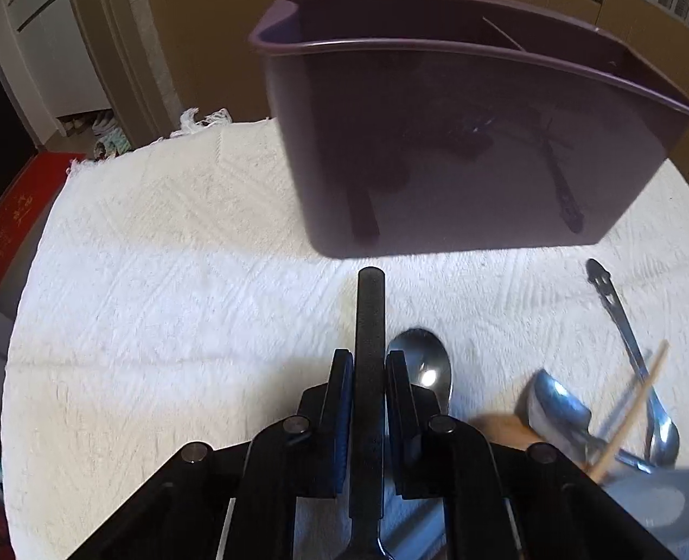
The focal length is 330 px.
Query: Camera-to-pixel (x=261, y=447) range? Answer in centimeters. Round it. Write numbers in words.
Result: Seven centimetres.
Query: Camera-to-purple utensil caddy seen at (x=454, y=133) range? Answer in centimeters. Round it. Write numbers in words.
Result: Ten centimetres.
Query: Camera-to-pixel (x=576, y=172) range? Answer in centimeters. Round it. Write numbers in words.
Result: Eleven centimetres.
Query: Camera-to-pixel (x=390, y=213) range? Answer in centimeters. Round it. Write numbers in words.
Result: Thirteen centimetres.
